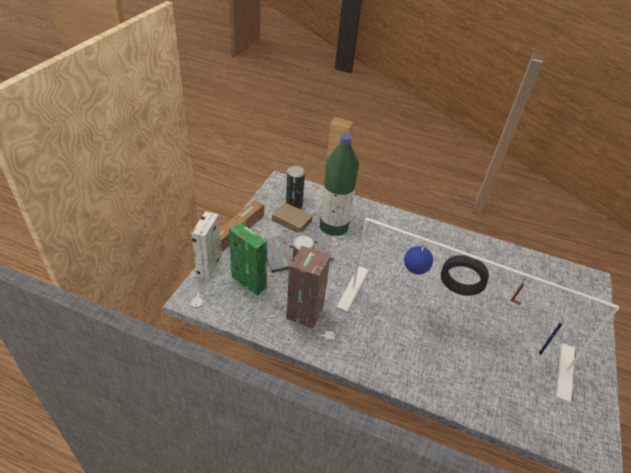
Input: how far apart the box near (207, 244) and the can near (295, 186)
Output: approximately 35.5 cm
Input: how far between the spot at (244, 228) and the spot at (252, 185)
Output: approximately 176.6 cm
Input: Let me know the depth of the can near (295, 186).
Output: approximately 144.3 cm
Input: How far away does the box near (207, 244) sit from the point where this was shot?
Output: approximately 120.8 cm
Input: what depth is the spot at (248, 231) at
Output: approximately 118.0 cm
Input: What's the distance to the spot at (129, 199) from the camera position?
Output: approximately 151.6 cm
